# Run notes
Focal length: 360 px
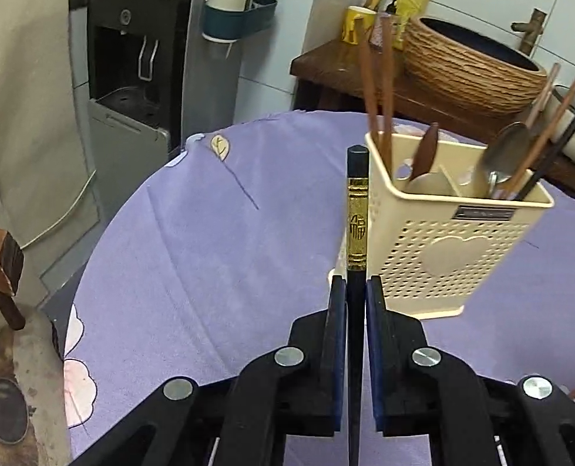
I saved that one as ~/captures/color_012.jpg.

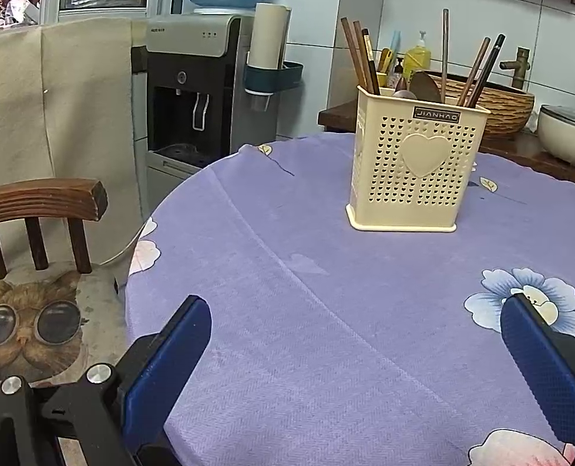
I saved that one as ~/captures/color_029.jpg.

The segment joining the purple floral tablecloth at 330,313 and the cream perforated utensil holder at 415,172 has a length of nineteen centimetres.
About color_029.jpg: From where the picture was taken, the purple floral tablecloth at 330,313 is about twenty-nine centimetres away.
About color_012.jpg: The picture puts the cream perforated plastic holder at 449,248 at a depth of twenty-four centimetres.
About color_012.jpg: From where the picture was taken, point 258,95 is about ninety-two centimetres away.
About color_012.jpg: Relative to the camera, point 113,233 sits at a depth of thirty-four centimetres.
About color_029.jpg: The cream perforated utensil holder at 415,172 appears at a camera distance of thirty-seven centimetres.
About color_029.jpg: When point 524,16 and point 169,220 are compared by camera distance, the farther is point 524,16.
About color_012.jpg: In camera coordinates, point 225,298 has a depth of thirty-one centimetres.
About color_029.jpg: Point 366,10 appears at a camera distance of one hundred two centimetres.
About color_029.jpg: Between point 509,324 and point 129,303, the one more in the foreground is point 509,324.
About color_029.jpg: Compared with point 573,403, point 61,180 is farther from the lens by thirty-eight centimetres.
